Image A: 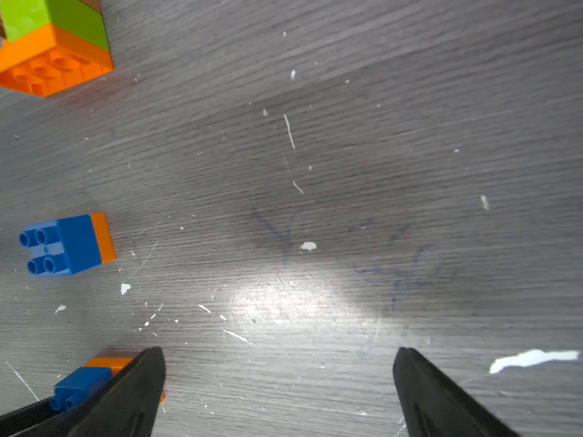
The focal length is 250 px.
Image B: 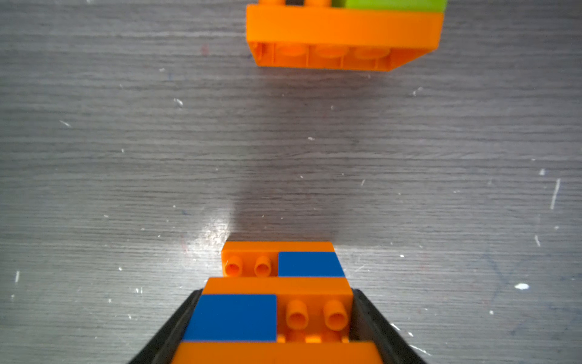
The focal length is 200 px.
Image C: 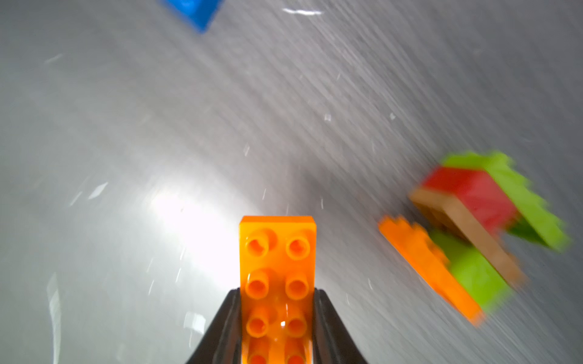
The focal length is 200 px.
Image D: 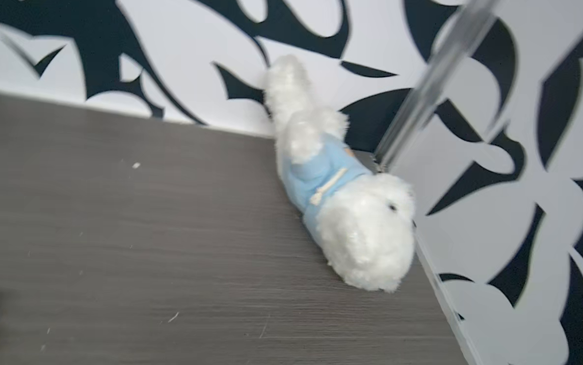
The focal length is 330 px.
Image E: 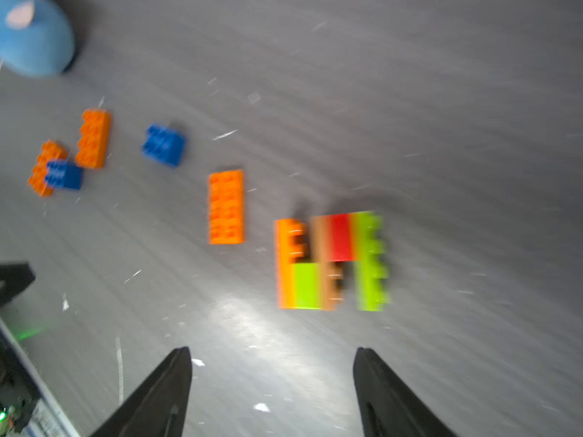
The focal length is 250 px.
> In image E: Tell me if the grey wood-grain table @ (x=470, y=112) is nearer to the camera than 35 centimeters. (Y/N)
Y
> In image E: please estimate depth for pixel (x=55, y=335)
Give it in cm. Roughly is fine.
About 31 centimeters.
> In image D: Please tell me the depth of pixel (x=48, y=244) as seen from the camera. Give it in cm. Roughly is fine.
Pixel (x=48, y=244) sits about 31 centimeters away.
